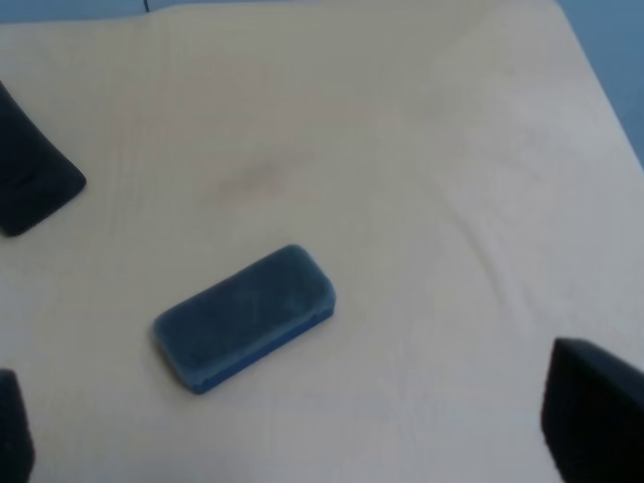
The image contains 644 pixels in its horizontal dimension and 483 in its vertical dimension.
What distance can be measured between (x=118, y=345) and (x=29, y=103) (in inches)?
9.83

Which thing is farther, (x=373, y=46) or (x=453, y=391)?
(x=373, y=46)

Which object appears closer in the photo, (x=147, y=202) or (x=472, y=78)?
(x=147, y=202)

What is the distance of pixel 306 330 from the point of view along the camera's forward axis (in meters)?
0.401

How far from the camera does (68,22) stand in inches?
22.88

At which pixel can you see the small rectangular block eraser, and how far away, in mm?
(245,314), 385 mm

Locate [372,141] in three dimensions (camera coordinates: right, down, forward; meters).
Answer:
(0.037, -0.092, 0.503)

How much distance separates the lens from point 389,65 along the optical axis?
1.829 ft

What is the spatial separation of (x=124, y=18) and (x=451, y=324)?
1.385ft

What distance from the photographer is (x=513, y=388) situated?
1.258 feet

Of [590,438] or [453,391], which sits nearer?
[590,438]

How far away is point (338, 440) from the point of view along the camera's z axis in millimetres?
363

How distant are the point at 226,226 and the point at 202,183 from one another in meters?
0.047

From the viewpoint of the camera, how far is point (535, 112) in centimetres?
52.6

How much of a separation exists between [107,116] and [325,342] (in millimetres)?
273

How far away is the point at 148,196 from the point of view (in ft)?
1.522

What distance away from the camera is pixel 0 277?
0.421 meters

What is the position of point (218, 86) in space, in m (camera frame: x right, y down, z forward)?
(-0.094, -0.146, 0.536)
